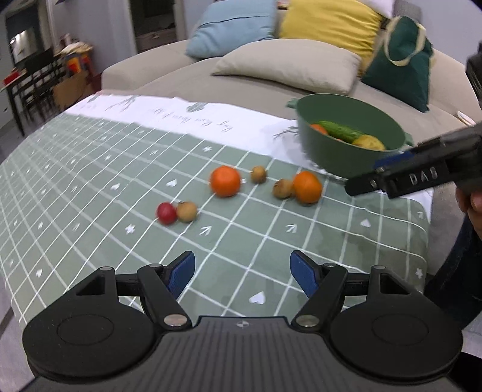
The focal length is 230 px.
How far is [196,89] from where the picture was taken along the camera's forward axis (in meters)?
0.602

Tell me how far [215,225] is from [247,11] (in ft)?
3.543

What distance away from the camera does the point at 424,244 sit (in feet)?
0.770

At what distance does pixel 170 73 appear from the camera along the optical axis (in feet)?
2.516

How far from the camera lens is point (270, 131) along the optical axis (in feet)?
1.393

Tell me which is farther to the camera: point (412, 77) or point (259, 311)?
point (412, 77)

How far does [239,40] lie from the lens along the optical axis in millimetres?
826

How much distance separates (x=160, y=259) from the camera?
245 mm

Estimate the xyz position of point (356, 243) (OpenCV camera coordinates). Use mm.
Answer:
(141, 52, 250)

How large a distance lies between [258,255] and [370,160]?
19.2cm

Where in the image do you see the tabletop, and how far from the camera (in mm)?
(91, 169), 367 mm

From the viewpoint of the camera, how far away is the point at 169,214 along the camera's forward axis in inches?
10.58

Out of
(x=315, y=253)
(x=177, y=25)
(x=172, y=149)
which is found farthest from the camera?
(x=177, y=25)

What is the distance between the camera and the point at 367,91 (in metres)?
0.589

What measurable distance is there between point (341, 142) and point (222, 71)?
0.543 metres

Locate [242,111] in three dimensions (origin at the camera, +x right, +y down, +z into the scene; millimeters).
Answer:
(1, -205, 485)

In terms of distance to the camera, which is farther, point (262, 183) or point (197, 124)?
point (197, 124)

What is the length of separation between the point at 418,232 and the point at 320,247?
159mm
